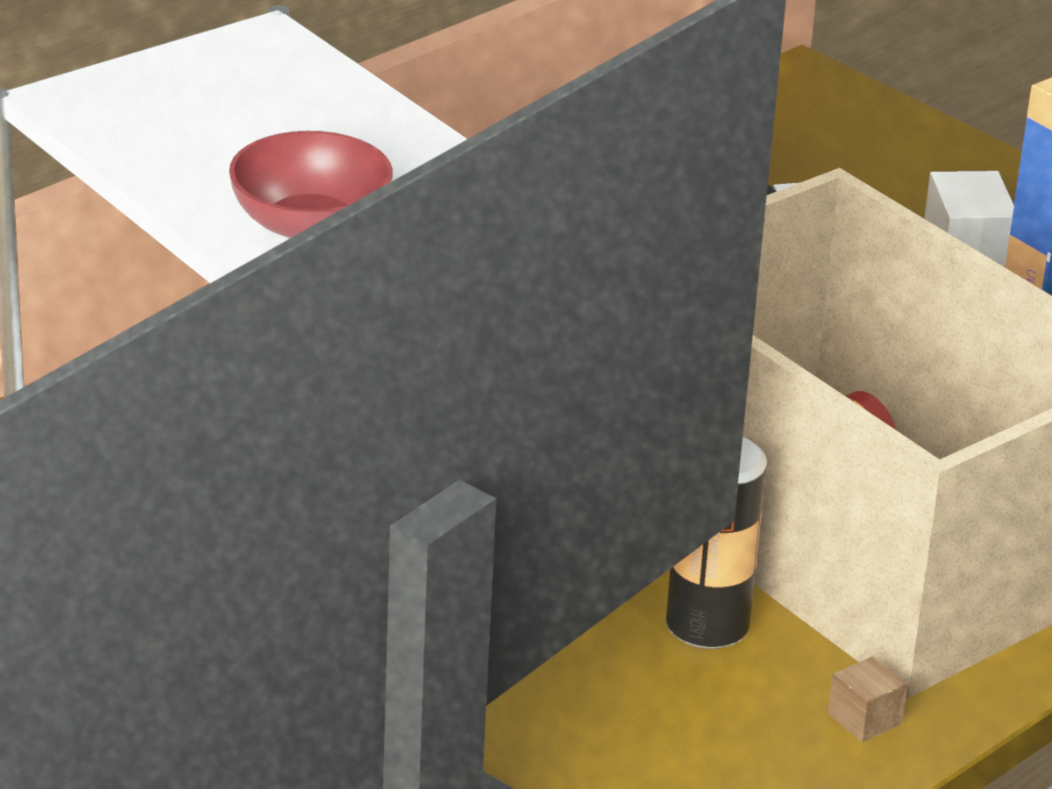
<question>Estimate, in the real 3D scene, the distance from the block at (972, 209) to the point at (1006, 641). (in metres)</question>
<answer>~0.48 meters</answer>
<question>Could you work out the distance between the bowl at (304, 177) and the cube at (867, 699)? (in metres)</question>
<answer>~0.46 meters</answer>
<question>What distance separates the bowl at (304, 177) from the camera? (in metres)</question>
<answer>~1.88 meters</answer>
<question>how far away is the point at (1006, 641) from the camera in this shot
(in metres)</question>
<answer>~2.05 meters</answer>
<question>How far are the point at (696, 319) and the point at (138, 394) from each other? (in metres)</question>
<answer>~0.47 meters</answer>
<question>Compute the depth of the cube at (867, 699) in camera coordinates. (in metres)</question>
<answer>~1.95 meters</answer>
